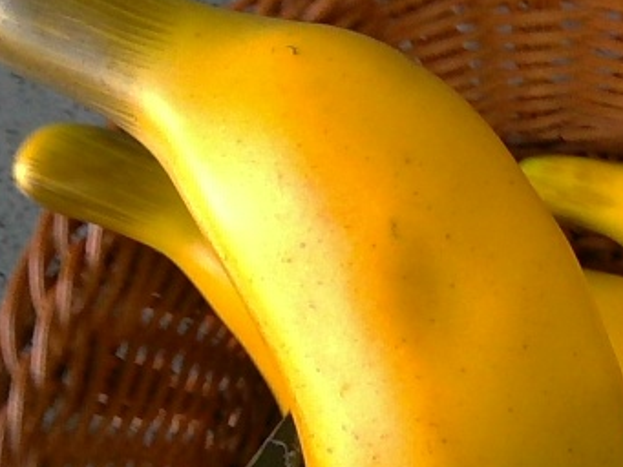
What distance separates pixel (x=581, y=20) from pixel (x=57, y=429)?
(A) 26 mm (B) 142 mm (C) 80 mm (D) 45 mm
(B) 142 mm
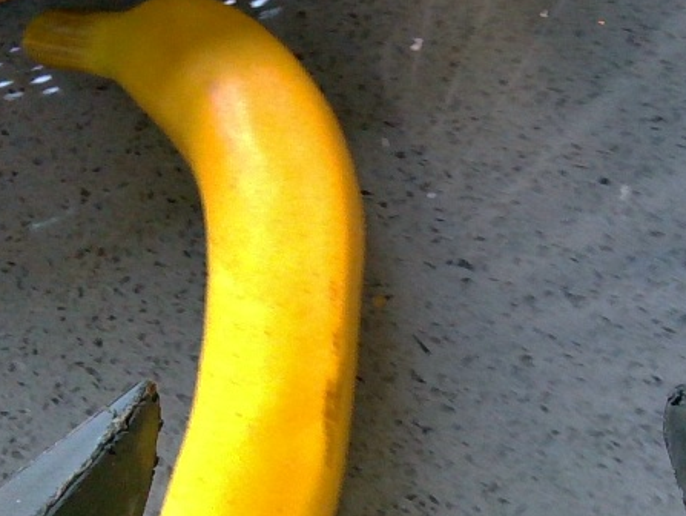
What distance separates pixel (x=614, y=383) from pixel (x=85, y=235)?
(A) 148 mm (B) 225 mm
(A) 148 mm
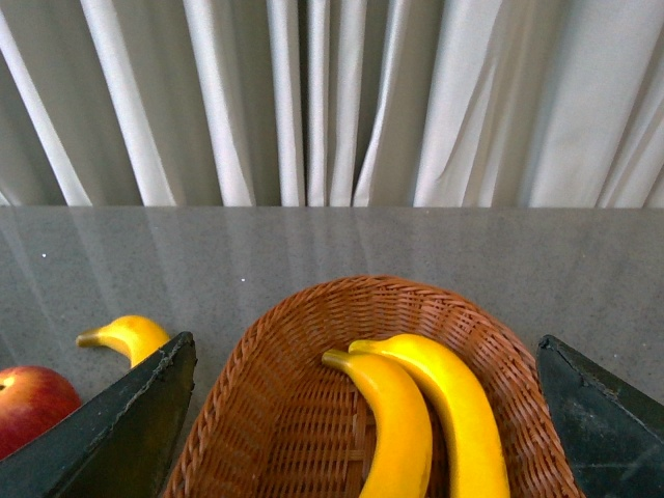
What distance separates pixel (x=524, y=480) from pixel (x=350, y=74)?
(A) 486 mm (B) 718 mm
(A) 486 mm
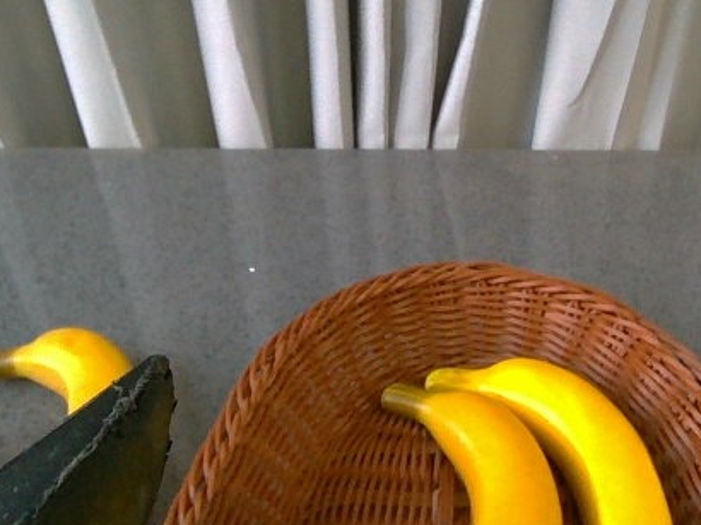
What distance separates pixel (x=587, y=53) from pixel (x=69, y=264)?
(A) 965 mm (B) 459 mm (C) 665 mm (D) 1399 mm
(B) 459 mm
